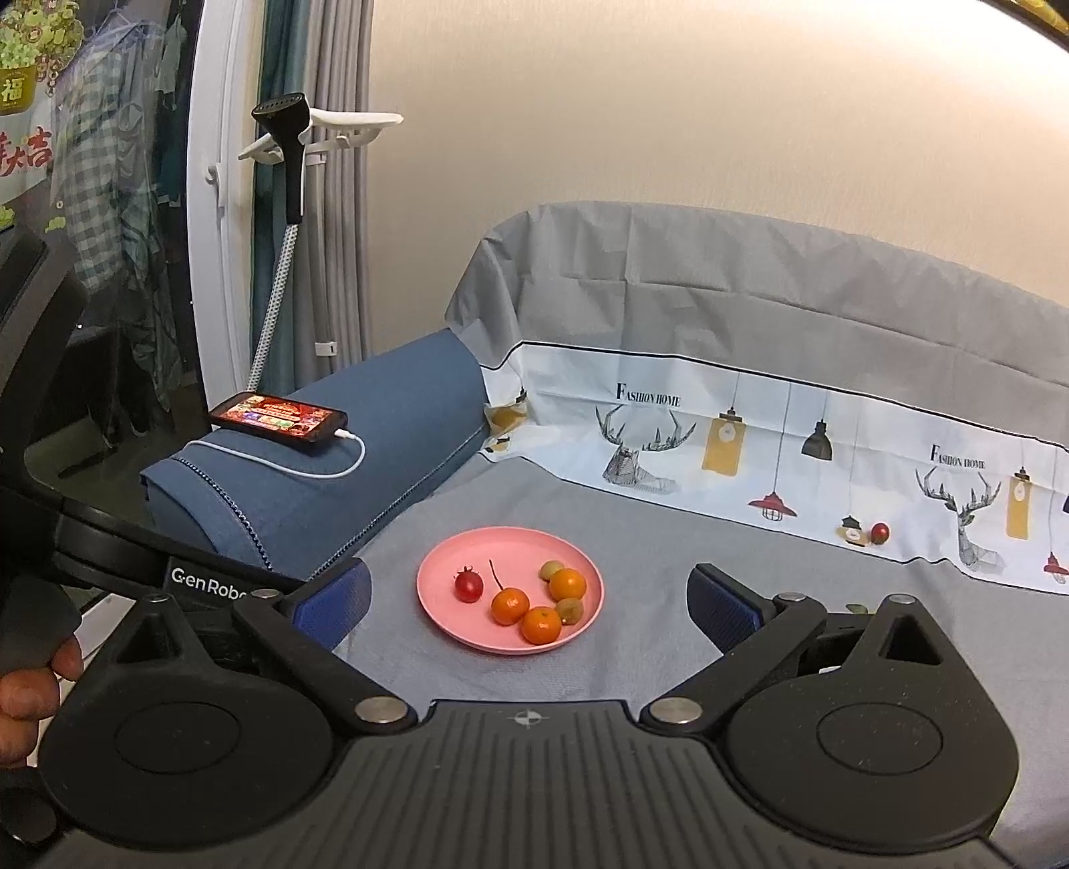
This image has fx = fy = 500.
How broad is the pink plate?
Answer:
Just about 19.8 cm.
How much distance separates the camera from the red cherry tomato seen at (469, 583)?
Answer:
51.1 cm.
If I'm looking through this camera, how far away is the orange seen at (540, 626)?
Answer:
Roughly 45.9 cm.
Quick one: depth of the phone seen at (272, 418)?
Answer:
50.2 cm, roughly.
